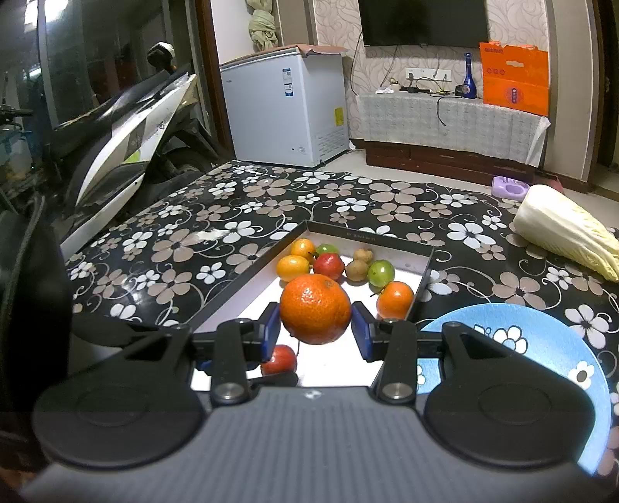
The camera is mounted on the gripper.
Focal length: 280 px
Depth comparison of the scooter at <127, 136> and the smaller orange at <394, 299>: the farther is the scooter.
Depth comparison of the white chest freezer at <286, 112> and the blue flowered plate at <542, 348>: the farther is the white chest freezer.
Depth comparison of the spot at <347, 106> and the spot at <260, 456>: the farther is the spot at <347, 106>.
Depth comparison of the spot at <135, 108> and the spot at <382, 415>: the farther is the spot at <135, 108>.
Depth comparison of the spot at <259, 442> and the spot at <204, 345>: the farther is the spot at <204, 345>.
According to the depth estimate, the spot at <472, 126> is 141cm from the camera.
